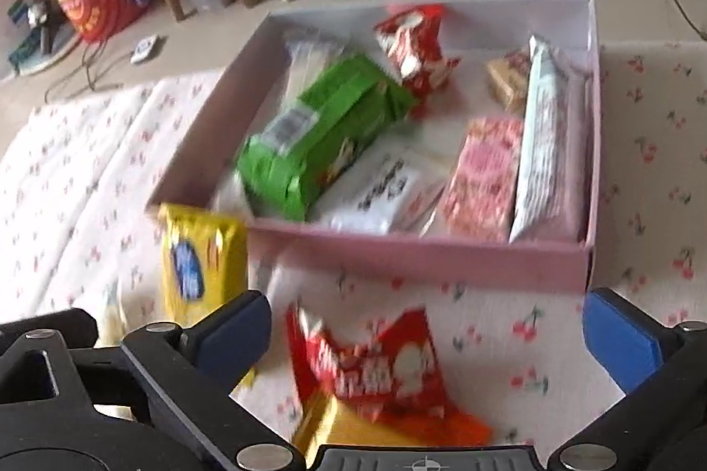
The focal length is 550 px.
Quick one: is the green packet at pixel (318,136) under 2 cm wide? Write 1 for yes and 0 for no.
0
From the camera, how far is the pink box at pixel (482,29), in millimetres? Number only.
383
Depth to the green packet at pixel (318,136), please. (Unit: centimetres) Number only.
30.7
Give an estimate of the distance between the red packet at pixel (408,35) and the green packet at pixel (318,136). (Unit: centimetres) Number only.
10.3
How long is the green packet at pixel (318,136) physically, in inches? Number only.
4.2
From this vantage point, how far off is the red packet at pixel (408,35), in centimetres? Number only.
36.4
